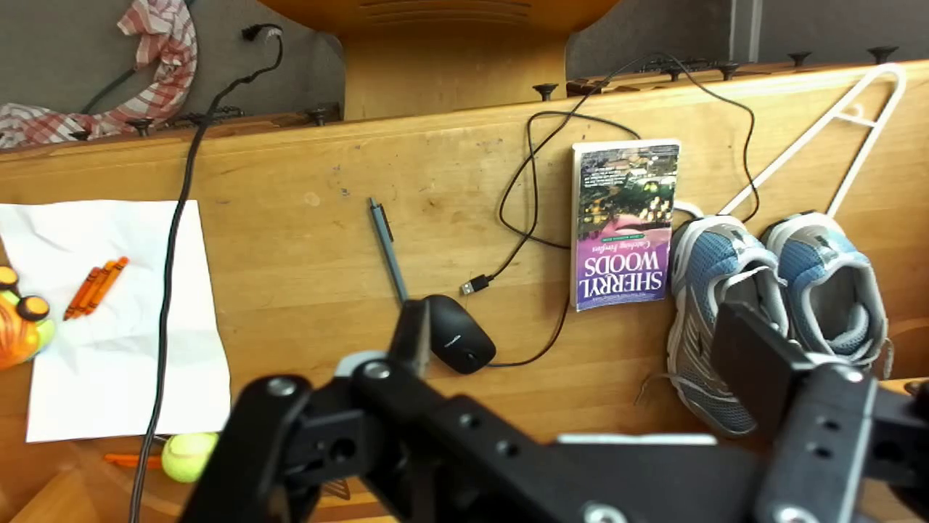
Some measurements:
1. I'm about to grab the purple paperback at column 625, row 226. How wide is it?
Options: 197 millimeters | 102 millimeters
102 millimeters
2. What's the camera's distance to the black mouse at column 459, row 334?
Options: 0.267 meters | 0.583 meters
0.583 meters
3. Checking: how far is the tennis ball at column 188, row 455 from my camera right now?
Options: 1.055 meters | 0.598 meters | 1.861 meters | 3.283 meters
0.598 meters
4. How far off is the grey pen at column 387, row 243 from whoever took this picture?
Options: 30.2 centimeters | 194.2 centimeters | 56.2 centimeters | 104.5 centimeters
56.2 centimeters
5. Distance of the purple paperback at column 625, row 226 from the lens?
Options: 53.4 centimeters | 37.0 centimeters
53.4 centimeters
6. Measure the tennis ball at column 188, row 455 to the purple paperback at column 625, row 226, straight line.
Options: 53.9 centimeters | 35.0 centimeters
53.9 centimeters
